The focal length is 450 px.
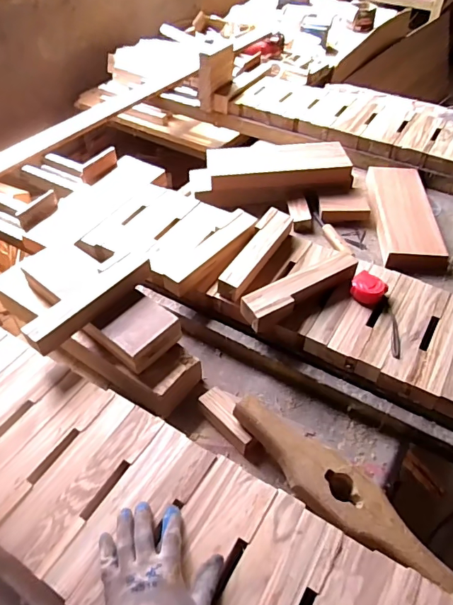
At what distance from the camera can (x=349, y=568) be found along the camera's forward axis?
0.560 meters

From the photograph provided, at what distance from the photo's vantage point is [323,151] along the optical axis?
120.8cm

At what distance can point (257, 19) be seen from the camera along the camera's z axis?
2.186m

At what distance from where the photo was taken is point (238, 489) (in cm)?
63.2

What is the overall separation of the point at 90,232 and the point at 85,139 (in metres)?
0.978

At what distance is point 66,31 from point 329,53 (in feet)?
3.808

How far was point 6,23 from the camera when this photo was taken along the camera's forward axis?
61.26 inches

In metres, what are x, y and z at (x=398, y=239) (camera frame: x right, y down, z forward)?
(0.407, -0.150, 1.058)

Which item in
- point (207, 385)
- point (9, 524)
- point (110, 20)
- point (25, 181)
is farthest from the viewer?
point (110, 20)

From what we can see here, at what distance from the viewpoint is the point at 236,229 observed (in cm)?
95.1

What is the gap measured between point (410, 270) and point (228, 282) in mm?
463

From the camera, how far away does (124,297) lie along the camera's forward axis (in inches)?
32.61

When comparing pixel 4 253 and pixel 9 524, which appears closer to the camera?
pixel 9 524

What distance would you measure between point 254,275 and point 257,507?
42.5 centimetres

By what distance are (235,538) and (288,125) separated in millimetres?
1183

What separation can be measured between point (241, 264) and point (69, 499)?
19.52 inches

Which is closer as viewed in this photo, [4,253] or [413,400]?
[413,400]

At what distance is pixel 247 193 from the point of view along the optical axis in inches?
44.45

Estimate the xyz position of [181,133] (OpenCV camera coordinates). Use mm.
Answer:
(-171, -642, 1703)

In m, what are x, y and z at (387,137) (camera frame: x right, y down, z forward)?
(0.461, -0.471, 1.281)

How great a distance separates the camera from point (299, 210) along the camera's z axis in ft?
3.801

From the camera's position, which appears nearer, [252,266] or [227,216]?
[252,266]

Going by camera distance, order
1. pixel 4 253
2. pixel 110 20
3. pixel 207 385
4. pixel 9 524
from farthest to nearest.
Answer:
pixel 110 20 → pixel 4 253 → pixel 207 385 → pixel 9 524
